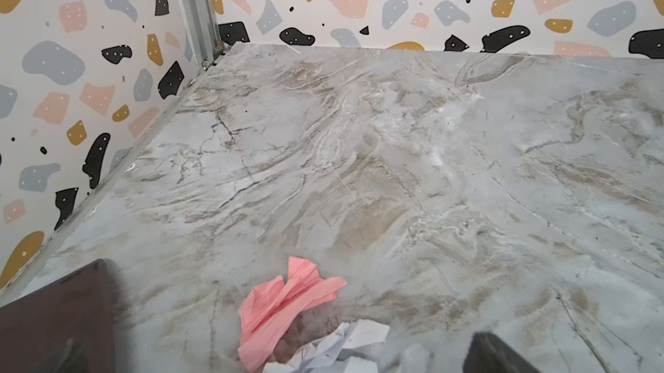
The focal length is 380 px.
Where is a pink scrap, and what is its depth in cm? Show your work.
Pixel: (274, 303)
Opposite edges: (240, 343), (318, 271)
Size in pixels = sqrt((318 - 240)^2 + (343 - 271)^2) = 106 px
Actual size ≈ 5.9 cm
Depth = focal length * actual size / size in pixels = 380 * 5.9 / 106 = 21.2 cm
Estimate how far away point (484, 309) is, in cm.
21.3
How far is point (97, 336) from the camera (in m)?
0.221
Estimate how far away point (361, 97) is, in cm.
39.3
